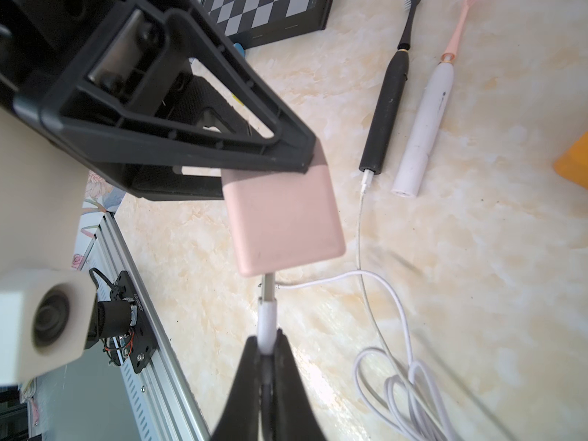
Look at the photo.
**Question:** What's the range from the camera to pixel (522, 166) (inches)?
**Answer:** It's roughly 9.5 inches from the lens.

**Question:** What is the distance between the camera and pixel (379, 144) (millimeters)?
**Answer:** Looks like 282 millimeters.

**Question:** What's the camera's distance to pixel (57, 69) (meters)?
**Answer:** About 0.061 meters.

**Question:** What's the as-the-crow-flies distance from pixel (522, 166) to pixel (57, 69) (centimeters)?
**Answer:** ~32.1 centimeters

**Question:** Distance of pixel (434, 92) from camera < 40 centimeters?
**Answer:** yes

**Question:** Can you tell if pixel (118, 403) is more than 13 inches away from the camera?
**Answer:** yes

